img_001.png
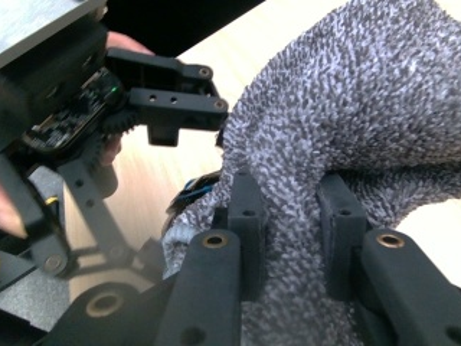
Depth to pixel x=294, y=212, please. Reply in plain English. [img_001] It's about 8 centimetres away.
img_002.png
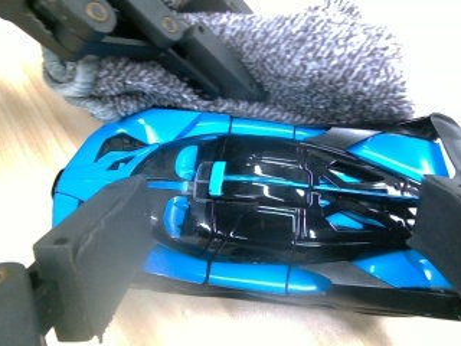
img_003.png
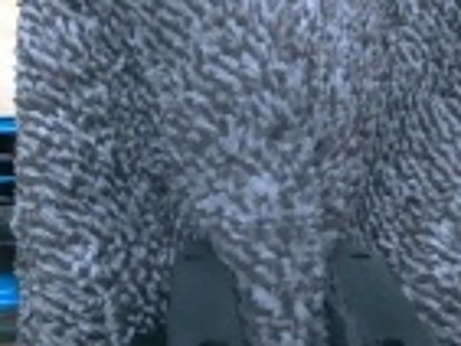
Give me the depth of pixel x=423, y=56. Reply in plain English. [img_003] About 12 centimetres.
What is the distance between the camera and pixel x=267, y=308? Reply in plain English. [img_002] Pixel x=267, y=308 sits about 11 centimetres away.
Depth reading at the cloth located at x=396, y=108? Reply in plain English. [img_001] About 7 centimetres from the camera.
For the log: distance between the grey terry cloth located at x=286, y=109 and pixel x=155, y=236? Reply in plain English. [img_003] ~3 centimetres
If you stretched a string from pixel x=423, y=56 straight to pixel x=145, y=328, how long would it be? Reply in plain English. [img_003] Roughly 7 centimetres in a straight line.
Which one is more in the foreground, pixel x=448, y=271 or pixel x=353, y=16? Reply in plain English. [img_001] I'd say pixel x=353, y=16.
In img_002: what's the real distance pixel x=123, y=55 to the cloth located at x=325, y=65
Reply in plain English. ~7 centimetres
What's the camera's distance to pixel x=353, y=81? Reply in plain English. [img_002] Close to 10 centimetres.
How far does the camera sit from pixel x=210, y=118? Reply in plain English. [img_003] Pixel x=210, y=118 sits about 10 centimetres away.
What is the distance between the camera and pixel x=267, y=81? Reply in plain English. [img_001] The camera is 10 centimetres from pixel x=267, y=81.
